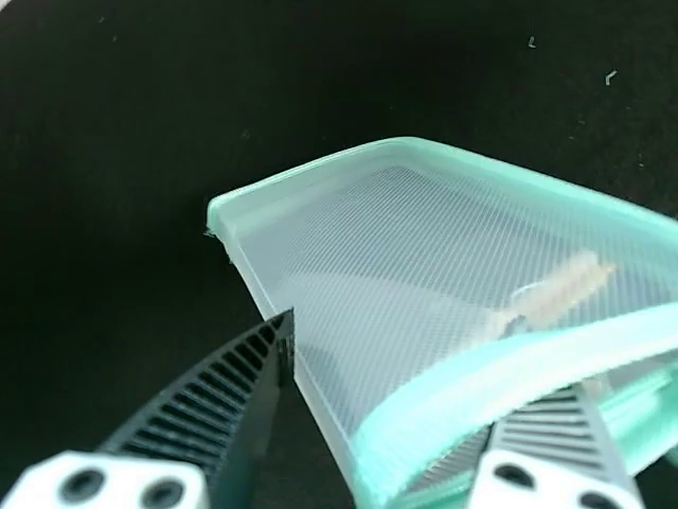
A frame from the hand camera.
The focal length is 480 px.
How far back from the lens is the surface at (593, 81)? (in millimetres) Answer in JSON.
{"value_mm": 259}

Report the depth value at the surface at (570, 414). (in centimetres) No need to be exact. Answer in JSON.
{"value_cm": 9}

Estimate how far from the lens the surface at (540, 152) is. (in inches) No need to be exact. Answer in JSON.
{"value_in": 10}

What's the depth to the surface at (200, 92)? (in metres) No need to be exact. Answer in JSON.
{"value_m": 0.28}

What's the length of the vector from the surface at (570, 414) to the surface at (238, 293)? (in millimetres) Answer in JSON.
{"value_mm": 212}

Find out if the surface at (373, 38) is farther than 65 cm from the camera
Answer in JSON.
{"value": false}

